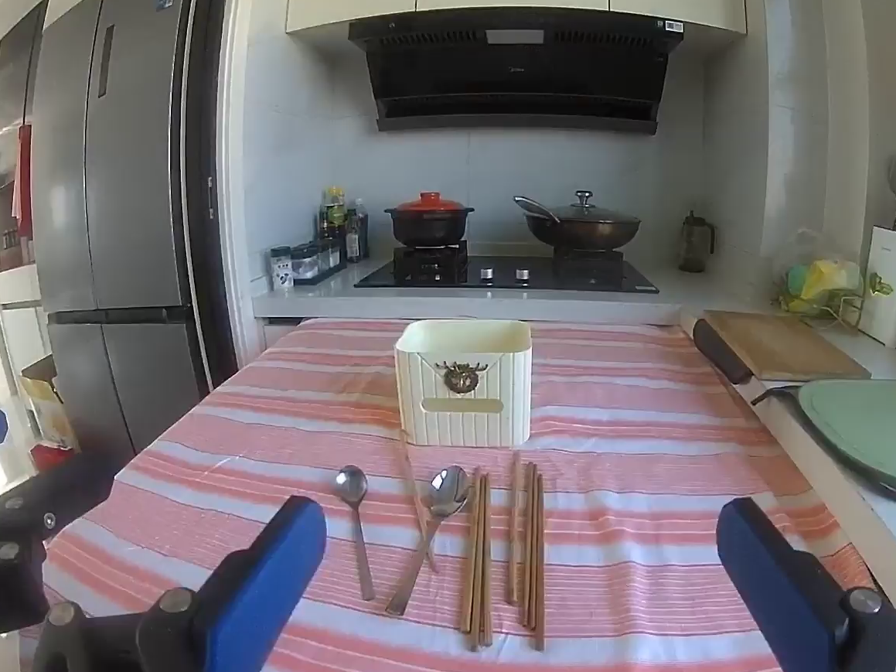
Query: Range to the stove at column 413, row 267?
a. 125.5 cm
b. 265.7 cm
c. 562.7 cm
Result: a
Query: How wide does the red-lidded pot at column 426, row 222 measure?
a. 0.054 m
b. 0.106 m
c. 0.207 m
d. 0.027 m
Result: c
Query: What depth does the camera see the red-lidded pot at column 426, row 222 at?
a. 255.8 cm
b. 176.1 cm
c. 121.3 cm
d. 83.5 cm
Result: c
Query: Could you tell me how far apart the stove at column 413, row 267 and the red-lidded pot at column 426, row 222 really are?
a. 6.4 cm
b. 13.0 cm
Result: b
